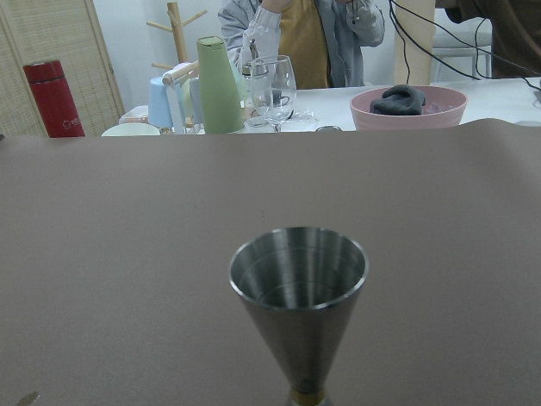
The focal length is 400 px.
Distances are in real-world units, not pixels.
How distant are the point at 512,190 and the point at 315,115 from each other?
2.171ft

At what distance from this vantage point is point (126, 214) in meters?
0.435

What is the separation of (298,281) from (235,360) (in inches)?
4.44

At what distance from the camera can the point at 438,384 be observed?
21.9cm

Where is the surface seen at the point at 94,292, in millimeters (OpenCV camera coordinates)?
(-142, 72, 323)

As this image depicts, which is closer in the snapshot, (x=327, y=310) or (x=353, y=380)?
(x=327, y=310)

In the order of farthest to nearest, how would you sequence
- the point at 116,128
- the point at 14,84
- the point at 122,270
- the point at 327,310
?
1. the point at 14,84
2. the point at 116,128
3. the point at 122,270
4. the point at 327,310

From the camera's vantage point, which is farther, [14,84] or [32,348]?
[14,84]

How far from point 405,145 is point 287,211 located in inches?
8.22

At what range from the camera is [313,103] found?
1.105 metres

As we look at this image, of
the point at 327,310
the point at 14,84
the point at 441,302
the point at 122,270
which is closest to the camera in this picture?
the point at 327,310

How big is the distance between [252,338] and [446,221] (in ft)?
0.669

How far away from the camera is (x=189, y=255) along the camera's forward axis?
1.159 ft

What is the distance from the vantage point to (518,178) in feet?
1.339

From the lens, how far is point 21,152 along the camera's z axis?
66.6 centimetres

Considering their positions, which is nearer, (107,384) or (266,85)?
(107,384)

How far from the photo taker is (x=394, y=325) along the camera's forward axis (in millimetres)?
258

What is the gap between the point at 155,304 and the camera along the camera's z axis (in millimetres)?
301

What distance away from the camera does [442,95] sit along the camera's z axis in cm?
74.3

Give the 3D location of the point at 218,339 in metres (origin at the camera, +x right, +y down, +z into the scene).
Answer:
(-0.035, 0.090, 0.265)

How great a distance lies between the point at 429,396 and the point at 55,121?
75.8 centimetres

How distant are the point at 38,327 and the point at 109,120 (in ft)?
5.745

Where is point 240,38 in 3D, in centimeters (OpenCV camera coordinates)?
(-9.8, -54.3, 132.6)
